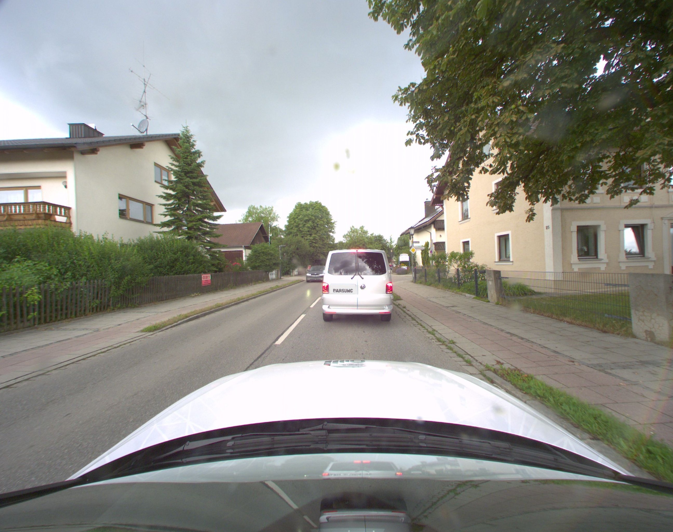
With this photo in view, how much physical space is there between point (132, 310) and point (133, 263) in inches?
63.8

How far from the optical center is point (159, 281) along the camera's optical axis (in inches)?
408

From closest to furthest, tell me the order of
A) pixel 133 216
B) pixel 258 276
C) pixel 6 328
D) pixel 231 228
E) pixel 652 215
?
pixel 6 328, pixel 652 215, pixel 133 216, pixel 258 276, pixel 231 228

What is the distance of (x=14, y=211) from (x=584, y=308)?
20.7m

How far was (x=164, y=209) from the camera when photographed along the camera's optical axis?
1705cm

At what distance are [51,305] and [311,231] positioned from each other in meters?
42.5

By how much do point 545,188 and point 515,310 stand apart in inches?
130

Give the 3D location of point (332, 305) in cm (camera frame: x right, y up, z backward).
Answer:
(-22, -101, -628)

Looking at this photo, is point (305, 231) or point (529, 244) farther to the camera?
point (305, 231)

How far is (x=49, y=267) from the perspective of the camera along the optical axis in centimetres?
781

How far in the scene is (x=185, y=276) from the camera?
12.1 m

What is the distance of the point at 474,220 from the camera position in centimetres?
1566

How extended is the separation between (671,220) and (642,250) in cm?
165

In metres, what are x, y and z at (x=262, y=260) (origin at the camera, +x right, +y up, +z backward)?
(-7.27, 0.40, -23.21)

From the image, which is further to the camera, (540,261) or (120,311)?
(540,261)

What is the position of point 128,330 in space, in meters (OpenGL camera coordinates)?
(-5.24, -1.60, -6.20)

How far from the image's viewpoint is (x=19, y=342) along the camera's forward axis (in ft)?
17.0

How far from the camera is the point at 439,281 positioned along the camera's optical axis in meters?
14.1

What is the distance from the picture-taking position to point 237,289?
1613 centimetres

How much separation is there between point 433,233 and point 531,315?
1245 inches

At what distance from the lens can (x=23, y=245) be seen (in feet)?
27.4

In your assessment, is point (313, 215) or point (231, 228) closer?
point (231, 228)

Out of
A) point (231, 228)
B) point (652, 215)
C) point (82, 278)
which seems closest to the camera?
point (82, 278)
